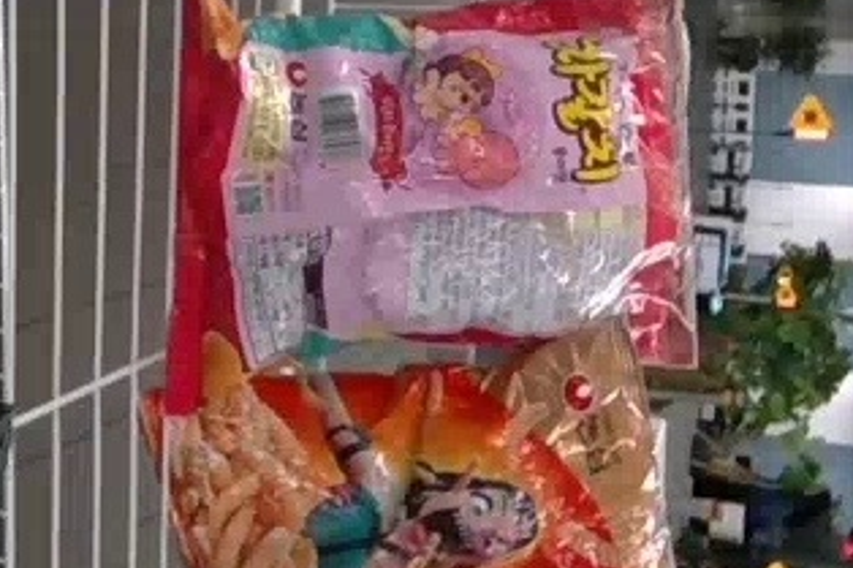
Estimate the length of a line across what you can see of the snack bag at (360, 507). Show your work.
Actual size: about 20.2 cm
Endpoints: (179, 531), (659, 470)
Apparent size = sqrt((659 - 179)^2 + (531 - 470)^2) = 484 px
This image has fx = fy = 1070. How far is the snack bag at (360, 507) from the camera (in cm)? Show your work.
Distance = focal length * actual size / apparent size = 1070 * 20.2 / 484 = 44.7 cm
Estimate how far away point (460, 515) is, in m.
0.434
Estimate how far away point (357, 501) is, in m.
0.445
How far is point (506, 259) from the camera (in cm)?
42.7
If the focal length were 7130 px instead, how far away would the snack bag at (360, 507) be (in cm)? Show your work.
Distance = focal length * actual size / apparent size = 7130 * 20.2 / 484 = 297.6 cm
